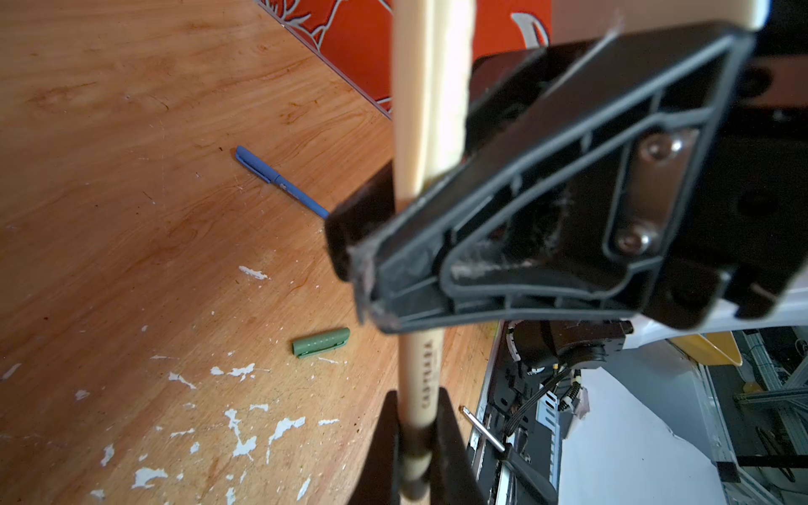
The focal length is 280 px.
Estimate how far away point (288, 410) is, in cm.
25.5
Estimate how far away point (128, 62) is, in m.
0.346
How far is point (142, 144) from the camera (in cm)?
30.7
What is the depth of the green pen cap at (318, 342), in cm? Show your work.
Physical size ~ 5.7 cm
Opposite edges: (292, 350), (350, 334)
Size in pixels = sqrt((350 - 292)**2 + (350 - 334)**2) = 60 px
Distance from the camera = focal length * physical size / size in pixels = 280 * 5.7 / 60 = 26.6 cm
